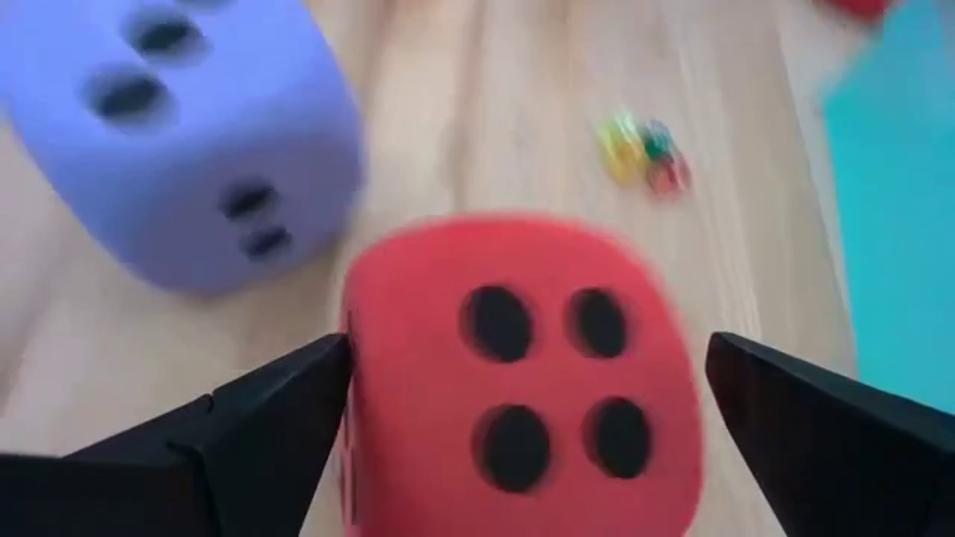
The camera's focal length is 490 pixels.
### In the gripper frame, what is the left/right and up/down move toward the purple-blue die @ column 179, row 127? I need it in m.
In the gripper's own frame, pointing the fingers straight at the purple-blue die @ column 179, row 127 calls for a shift of 0.085 m left and 0.048 m up.

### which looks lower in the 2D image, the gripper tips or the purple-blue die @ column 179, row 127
The gripper tips are lower in the 2D image.

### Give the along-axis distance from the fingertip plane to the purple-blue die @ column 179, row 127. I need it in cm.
Roughly 2.8 cm ahead of the tips.

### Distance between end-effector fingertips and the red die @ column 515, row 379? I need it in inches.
Around 0.4 in to the red die @ column 515, row 379.

